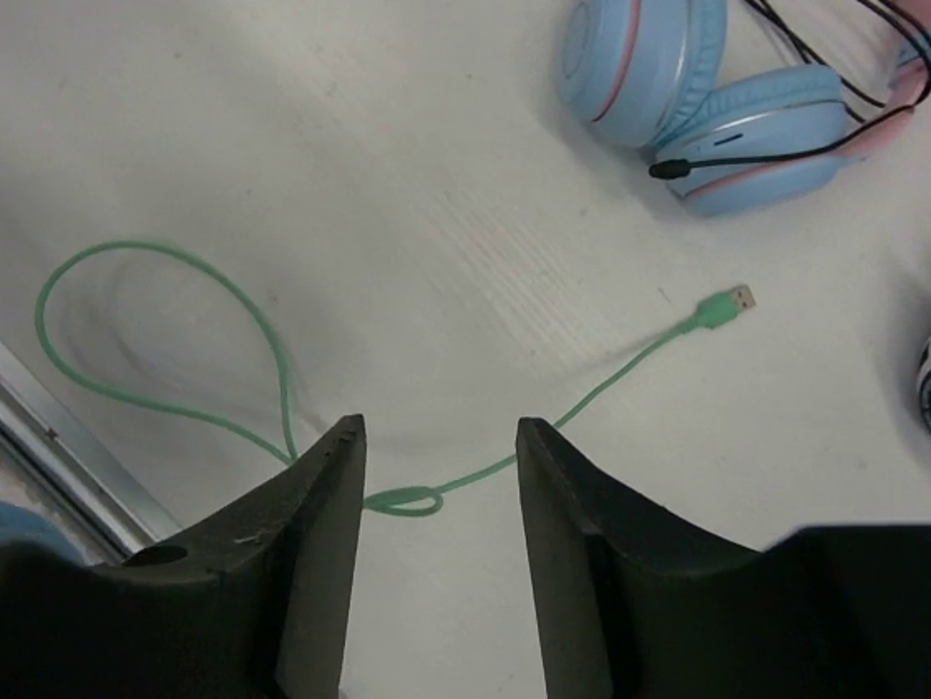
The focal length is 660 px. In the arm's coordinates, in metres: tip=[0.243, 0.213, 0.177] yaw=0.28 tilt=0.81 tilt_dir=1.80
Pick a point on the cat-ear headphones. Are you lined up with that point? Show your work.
Cat-ear headphones: at (762, 138)
Spot straight below the gripper: (425, 359)
Gap right in the image ≈ 0.140 m
Gap up in the image ≈ 0.095 m
Image right, in the arm's axes = (cos(yaw), sin(yaw)) = (cos(0.28), sin(0.28)) = (0.961, 0.276)
Image up, in the arm's axes = (-sin(yaw), cos(yaw)) = (-0.276, 0.961)
Move = gap right × image right + gap up × image up = 0.140 × (0.961, 0.276) + 0.095 × (-0.276, 0.961) = (0.108, 0.130) m
Target = tip + move = (0.243, 0.213) + (0.108, 0.130) = (0.351, 0.343) m
Length of the move = √(0.108² + 0.130²) = 0.169 m
Lined up (within 0.02 m)? 0.169 ≥ 0.02, so no
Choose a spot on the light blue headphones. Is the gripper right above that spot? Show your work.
Light blue headphones: at (648, 20)
Spot straight below the gripper: (425, 359)
Gap right in the image ≈ 0.091 m
Gap up in the image ≈ 0.142 m
Image right, in the arm's axes = (cos(yaw), sin(yaw)) = (cos(0.28), sin(0.28)) = (0.961, 0.276)
Image up, in the arm's axes = (-sin(yaw), cos(yaw)) = (-0.276, 0.961)
Move = gap right × image right + gap up × image up = 0.091 × (0.961, 0.276) + 0.142 × (-0.276, 0.961) = (0.048, 0.162) m
Target = tip + move = (0.243, 0.213) + (0.048, 0.162) = (0.291, 0.375) m
Length of the move = √(0.048² + 0.162²) = 0.169 m
Lined up (within 0.02 m)? 0.169 ≥ 0.02, so no
